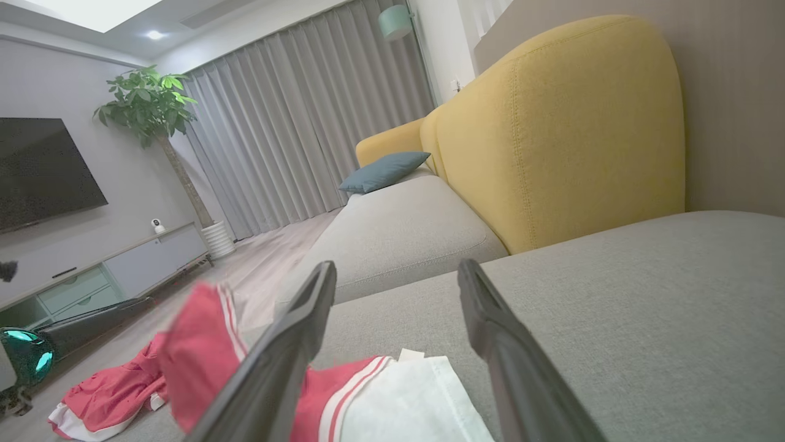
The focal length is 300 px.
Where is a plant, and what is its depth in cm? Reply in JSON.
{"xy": [148, 109], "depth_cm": 283.8}
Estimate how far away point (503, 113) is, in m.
0.53
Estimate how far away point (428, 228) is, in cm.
75.3
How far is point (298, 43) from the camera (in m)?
3.35
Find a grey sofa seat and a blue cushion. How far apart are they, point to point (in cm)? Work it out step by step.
Grey sofa seat: pixel (647, 301), depth ≈ 27.2 cm
Blue cushion: pixel (394, 166), depth ≈ 174.9 cm
Difference across the image ≈ 55.5 cm
Depth difference = 174.9 − 27.2 = 147.7 cm
Distance = √(difference across the image² + depth difference²) = √(55.5² + 147.7²) = 157.8 cm
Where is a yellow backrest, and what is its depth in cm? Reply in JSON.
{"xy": [554, 140], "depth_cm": 49.6}
